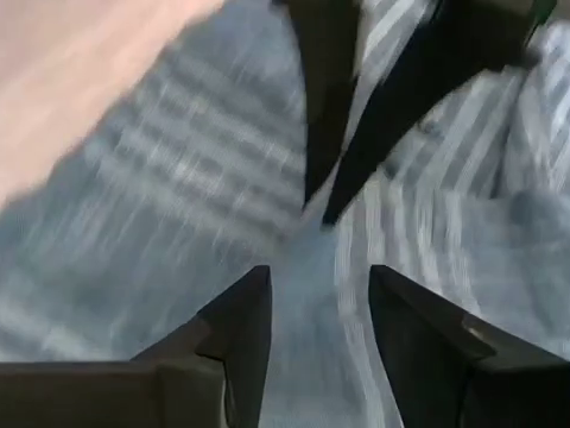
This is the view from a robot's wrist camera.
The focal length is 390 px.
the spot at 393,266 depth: 18 cm
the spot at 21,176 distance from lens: 18 cm
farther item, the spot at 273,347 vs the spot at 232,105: the spot at 232,105
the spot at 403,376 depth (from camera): 8 cm
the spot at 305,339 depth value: 15 cm
